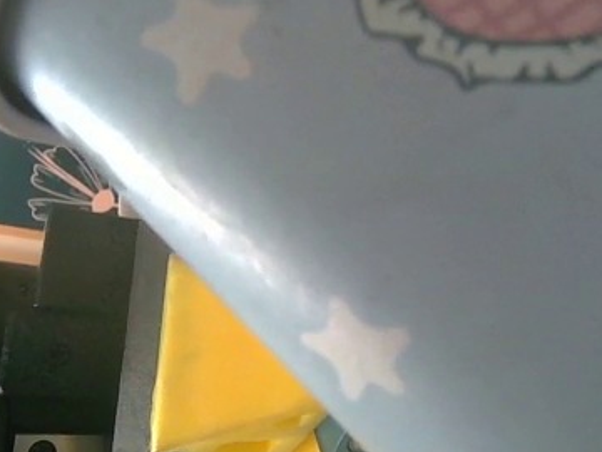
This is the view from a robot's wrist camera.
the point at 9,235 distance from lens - 71.2 cm
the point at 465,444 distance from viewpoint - 4.9 cm
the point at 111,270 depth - 16.5 cm
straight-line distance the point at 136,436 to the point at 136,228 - 6.2 cm
